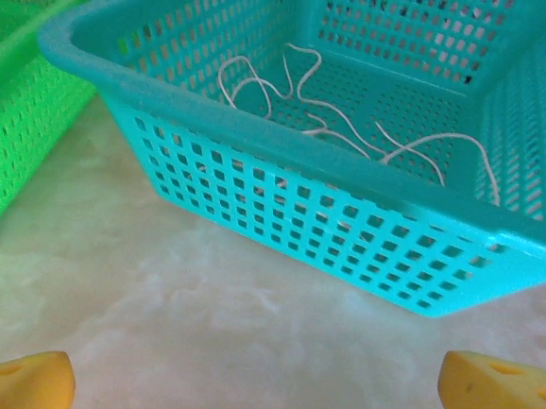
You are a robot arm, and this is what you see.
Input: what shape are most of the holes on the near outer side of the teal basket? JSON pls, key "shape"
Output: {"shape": "square"}
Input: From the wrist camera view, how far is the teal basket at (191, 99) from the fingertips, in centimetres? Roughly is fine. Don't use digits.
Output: ten centimetres
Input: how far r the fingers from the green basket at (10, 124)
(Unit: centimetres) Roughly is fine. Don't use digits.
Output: eighteen centimetres
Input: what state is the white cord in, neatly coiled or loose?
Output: loose and tangled
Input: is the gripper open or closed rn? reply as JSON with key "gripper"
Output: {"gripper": "open"}
